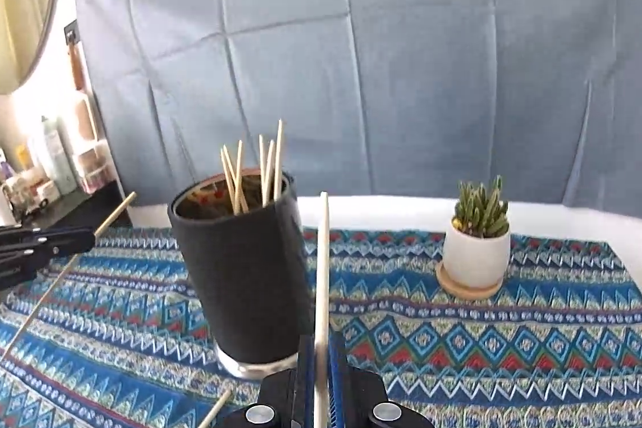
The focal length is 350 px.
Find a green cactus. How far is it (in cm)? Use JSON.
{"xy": [481, 214], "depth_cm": 33.7}
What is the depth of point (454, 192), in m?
0.535
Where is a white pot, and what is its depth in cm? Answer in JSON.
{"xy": [474, 263], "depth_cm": 34.0}
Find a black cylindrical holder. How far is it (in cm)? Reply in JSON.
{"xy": [246, 260], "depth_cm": 25.4}
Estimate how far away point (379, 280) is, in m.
0.415
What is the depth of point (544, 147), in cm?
44.0
